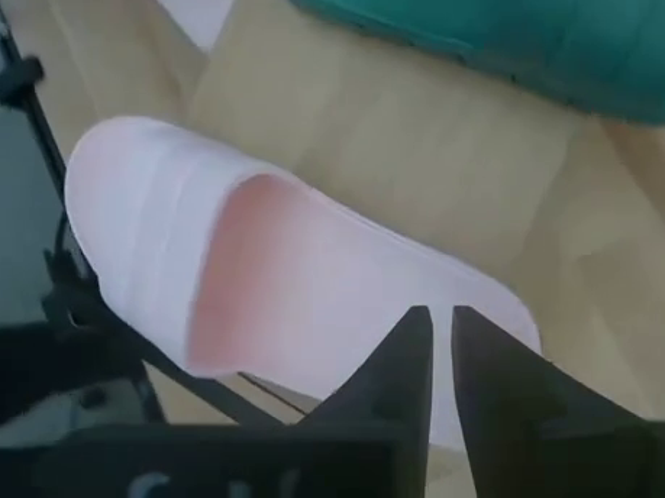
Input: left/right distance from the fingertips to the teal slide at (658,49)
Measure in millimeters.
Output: 80 millimetres to the right
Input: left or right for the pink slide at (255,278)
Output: left
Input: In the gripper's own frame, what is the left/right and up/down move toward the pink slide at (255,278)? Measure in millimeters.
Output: 78 millimetres to the left, 37 millimetres down
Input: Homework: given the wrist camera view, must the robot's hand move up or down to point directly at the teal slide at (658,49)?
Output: up
